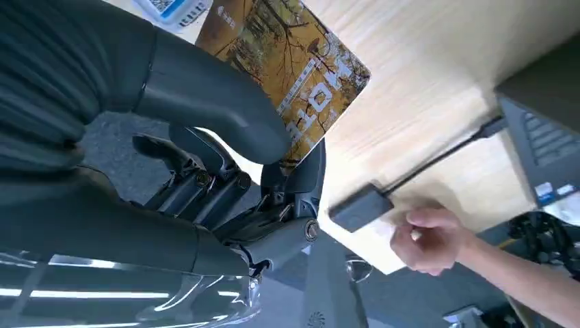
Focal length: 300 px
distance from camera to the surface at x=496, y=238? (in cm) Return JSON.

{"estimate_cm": 202.9}

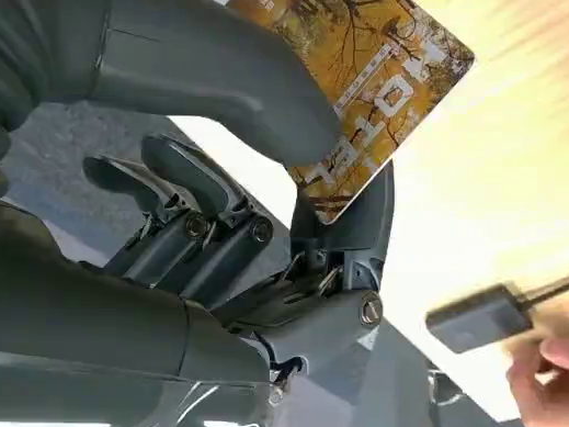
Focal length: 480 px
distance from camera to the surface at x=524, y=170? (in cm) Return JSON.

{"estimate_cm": 26.5}

